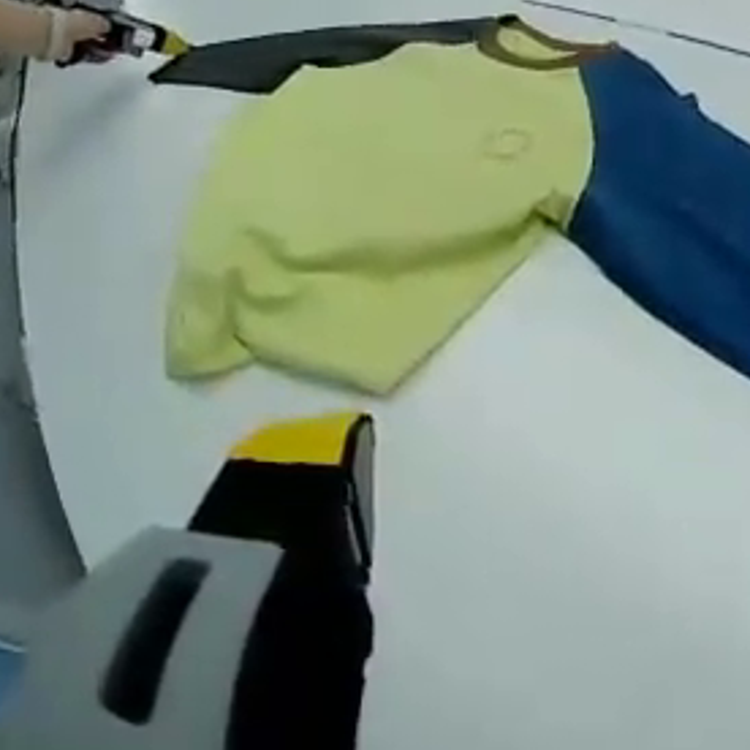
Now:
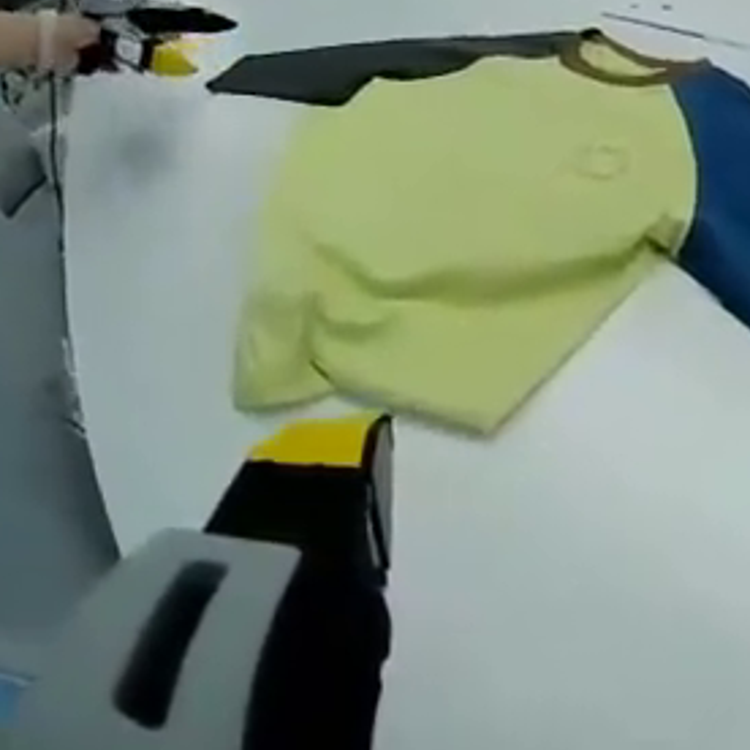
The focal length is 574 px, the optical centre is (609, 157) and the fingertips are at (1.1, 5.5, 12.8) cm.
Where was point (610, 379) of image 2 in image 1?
[498, 344]
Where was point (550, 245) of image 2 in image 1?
[452, 221]
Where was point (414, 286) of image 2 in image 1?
[326, 261]
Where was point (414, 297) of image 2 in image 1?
[325, 270]
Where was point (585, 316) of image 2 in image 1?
[479, 286]
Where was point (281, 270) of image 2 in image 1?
[208, 248]
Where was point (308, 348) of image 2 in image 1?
[231, 320]
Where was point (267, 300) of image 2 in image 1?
[195, 277]
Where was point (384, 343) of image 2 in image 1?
[297, 313]
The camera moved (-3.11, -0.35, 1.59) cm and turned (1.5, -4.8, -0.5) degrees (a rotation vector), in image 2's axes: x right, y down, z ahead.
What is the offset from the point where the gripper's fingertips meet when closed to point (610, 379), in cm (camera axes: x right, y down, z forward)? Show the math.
Match in image 1: (498, 344)
Lens distortion: too large to triangulate
Depth ≈ 23.9 cm
Right of the camera ≈ 0.0 cm
Down from the camera ≈ 9.7 cm
From the fingertips = (right, down, depth) − fingertips = (0.0, 9.7, 23.9) − (1.1, 5.5, 12.8) = (-1.1, 4.2, 11.1) cm
Between the fingers? no
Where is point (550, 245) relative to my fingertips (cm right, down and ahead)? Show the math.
Match in image 1: (452, 221)
Lens distortion: too large to triangulate
Depth ≈ 29.6 cm
Right of the camera = (x − centre x) × depth ÷ focal length = (550 − 609) × 29.6 ÷ 574 = -3.0 cm
Down from the camera = (y − centre y) × depth ÷ focal length = (245 − 157) × 29.6 ÷ 574 = 4.5 cm
From the fingertips = (right, down, depth) − fingertips = (-3.0, 4.5, 29.6) − (1.1, 5.5, 12.8) = (-4.1, -1.0, 16.8) cm
Between the fingers? no
